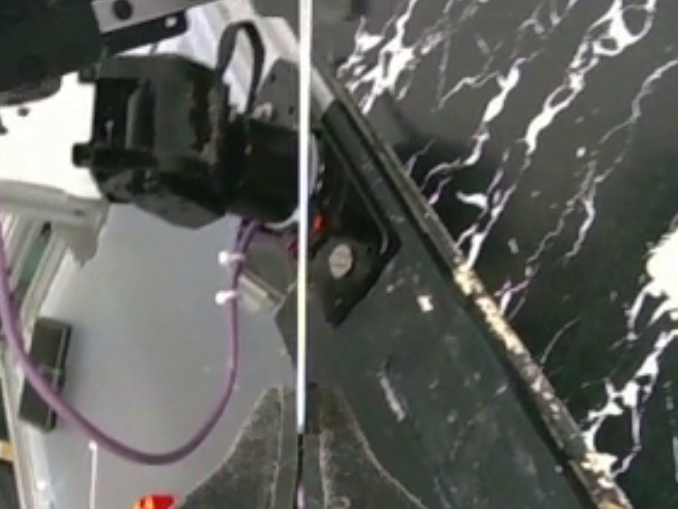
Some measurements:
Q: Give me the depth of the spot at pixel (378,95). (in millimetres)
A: 559 mm
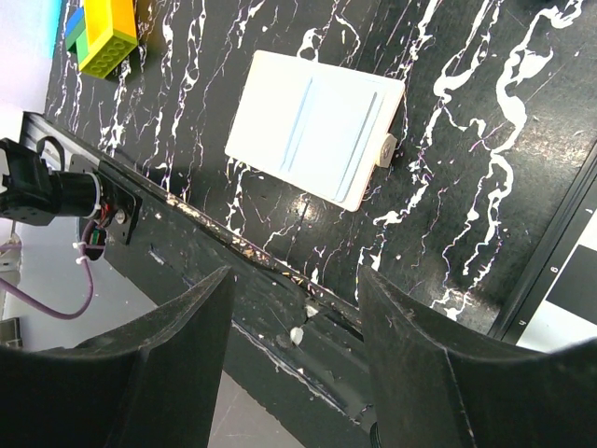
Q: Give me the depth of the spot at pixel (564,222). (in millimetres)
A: 197 mm
